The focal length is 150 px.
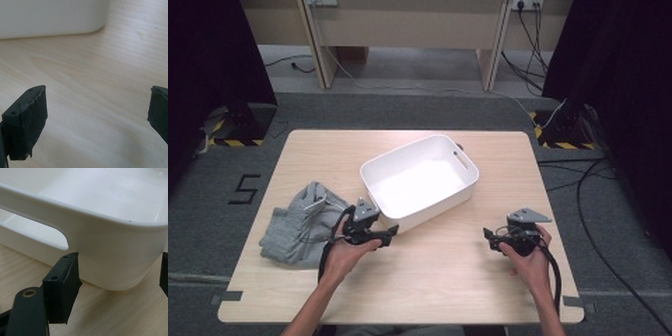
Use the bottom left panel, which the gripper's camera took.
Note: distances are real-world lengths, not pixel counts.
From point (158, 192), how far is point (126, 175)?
6.2 centimetres

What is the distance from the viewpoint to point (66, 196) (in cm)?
22.1

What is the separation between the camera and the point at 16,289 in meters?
0.154

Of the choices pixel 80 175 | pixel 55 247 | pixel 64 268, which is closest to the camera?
pixel 64 268

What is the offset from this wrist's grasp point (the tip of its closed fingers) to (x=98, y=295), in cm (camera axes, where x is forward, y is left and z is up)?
(3.4, 1.3, -3.4)

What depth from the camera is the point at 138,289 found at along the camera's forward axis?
0.474 feet

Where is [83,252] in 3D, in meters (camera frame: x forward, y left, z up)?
(0.096, 0.000, 0.000)

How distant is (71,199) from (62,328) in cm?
16.3

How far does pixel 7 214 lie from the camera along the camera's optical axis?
20.2 cm

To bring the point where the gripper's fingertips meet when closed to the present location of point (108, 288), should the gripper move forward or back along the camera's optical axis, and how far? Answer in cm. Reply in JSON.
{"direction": "forward", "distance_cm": 3.2}

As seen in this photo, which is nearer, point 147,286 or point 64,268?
point 64,268

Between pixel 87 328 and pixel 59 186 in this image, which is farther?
pixel 59 186

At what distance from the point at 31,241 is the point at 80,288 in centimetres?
6.3

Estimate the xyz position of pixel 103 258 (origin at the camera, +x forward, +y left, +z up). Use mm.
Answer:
(91, -12, -4)

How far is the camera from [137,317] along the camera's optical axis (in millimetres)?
129

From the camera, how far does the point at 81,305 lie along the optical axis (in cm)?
14.0

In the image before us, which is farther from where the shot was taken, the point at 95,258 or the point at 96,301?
the point at 96,301

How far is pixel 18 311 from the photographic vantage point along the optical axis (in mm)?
60

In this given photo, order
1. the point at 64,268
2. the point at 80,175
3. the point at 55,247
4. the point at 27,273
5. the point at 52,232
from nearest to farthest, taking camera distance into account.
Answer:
the point at 64,268 → the point at 55,247 → the point at 27,273 → the point at 52,232 → the point at 80,175

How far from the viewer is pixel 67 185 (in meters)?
0.234

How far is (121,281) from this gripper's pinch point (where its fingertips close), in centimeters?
1.5

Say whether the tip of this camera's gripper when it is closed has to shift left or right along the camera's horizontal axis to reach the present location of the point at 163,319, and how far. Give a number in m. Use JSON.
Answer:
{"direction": "right", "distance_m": 0.043}

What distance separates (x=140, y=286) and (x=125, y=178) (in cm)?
18.2

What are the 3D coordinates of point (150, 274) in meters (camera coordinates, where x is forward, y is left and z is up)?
(0.153, -0.070, -0.024)

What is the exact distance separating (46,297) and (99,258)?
0.037 m

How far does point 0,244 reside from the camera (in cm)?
18.8
